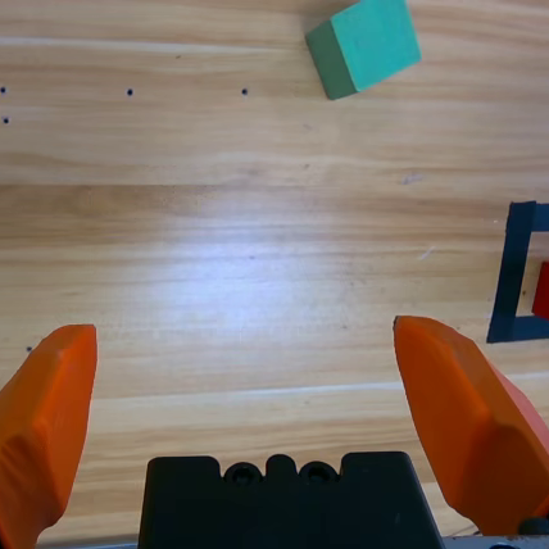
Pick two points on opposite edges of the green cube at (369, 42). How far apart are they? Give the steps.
Real size ≈ 5.4 cm
Edges: (315, 63), (411, 26)
Size in pixels = √((411 − 315)² + (63 − 26)²) = 103 px
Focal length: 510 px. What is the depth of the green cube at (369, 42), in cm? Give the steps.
Distance = focal length × real size / size in pixels = 510 × 5.4 / 103 = 26.7 cm
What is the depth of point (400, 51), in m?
0.265
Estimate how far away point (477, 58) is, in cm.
31.3
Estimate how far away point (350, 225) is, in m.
0.331
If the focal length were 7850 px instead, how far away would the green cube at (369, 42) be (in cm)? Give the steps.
Distance = focal length × real size / size in pixels = 7850 × 5.4 / 103 = 411.6 cm
